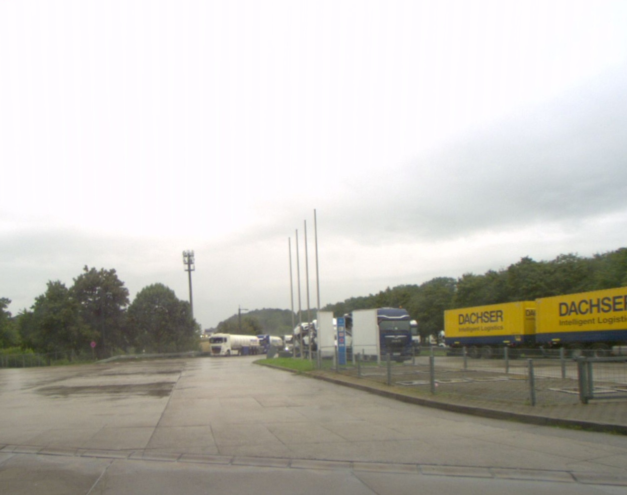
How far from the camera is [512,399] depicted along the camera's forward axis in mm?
11347

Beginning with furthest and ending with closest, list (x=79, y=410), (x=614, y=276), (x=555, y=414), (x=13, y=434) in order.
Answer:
(x=614, y=276) → (x=79, y=410) → (x=555, y=414) → (x=13, y=434)

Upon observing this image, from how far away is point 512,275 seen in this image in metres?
59.0

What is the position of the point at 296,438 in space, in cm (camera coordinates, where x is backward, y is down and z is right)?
(-763, 326, -27)

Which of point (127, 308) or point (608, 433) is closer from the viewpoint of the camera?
point (608, 433)

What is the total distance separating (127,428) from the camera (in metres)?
8.10

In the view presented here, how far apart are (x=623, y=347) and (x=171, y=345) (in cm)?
5491

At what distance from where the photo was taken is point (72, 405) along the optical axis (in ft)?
37.9

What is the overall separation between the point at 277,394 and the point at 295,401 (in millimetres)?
1762

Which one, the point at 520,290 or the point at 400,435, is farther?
the point at 520,290

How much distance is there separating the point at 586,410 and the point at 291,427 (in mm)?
5590

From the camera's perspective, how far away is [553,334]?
31.9m

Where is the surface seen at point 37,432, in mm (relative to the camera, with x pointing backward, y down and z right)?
(-7566, 3481, -5370)

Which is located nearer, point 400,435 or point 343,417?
point 400,435

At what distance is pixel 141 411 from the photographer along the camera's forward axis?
10.4 m

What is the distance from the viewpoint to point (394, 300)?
264ft

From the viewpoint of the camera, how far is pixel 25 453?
19.4 feet

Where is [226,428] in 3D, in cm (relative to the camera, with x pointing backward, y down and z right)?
(-839, 347, -167)

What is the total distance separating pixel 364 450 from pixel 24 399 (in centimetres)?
1208

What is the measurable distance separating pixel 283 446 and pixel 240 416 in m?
3.35

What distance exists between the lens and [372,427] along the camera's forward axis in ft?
28.8

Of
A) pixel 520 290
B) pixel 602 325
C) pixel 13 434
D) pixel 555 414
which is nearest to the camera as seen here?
pixel 13 434

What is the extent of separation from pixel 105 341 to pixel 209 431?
58486 mm
